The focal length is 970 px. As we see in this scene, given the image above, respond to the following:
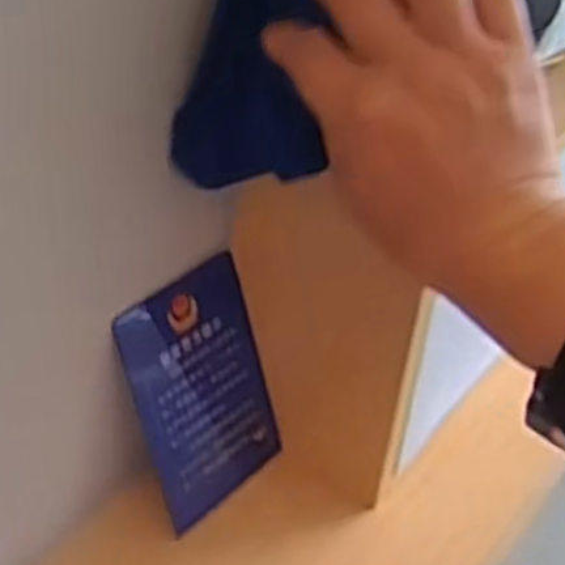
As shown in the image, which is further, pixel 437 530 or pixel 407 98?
pixel 437 530

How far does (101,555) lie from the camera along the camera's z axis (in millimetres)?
577

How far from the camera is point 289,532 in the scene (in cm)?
61.6

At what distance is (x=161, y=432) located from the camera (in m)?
0.577

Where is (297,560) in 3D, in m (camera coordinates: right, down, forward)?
(0.009, 0.170, 0.607)

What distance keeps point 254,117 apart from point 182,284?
140 mm

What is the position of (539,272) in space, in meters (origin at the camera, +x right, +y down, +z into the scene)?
(0.103, -0.004, 0.395)

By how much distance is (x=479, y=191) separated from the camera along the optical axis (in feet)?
1.310

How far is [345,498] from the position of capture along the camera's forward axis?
0.636 metres

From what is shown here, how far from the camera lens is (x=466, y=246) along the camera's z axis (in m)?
0.407

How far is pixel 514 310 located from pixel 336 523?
0.885ft

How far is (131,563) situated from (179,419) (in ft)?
0.291

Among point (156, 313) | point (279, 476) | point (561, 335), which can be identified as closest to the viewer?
point (561, 335)

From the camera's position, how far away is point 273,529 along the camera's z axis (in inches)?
24.25

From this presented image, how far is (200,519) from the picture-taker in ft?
1.999

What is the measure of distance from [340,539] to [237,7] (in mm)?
338

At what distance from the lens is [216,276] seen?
0.597 metres

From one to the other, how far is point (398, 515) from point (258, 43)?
1.074 feet

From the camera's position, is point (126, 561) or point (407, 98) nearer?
point (407, 98)

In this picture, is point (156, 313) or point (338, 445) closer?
point (156, 313)

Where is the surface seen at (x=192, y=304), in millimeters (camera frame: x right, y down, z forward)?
(-54, 13, 585)

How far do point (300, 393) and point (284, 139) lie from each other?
0.799 feet

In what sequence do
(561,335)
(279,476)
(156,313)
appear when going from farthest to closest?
(279,476), (156,313), (561,335)
